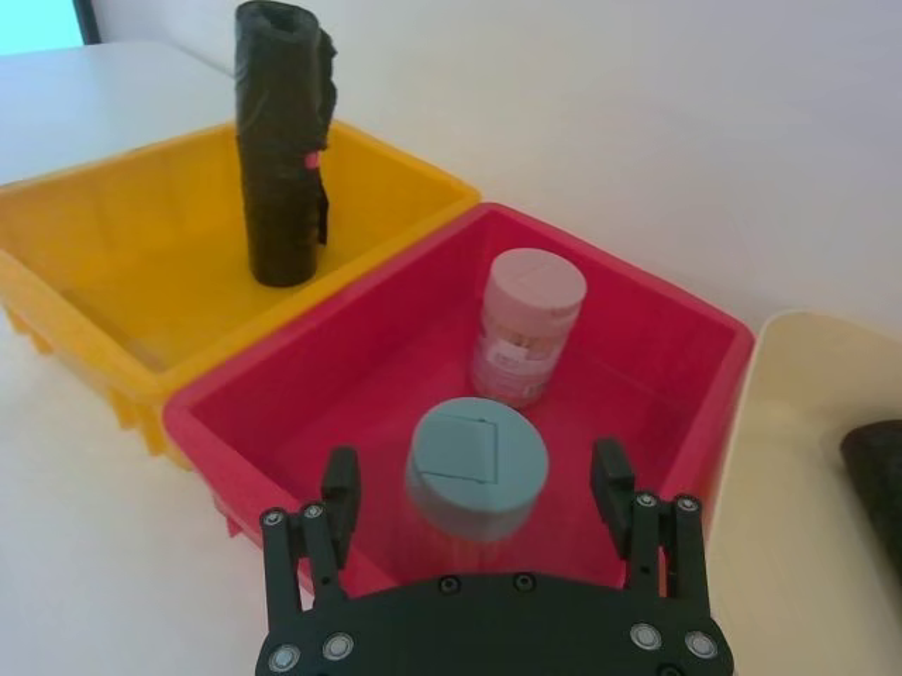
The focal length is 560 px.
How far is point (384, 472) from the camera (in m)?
0.281
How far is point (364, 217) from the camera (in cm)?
41.9
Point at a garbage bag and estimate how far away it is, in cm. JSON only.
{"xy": [283, 52], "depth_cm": 26.7}
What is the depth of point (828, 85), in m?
0.300
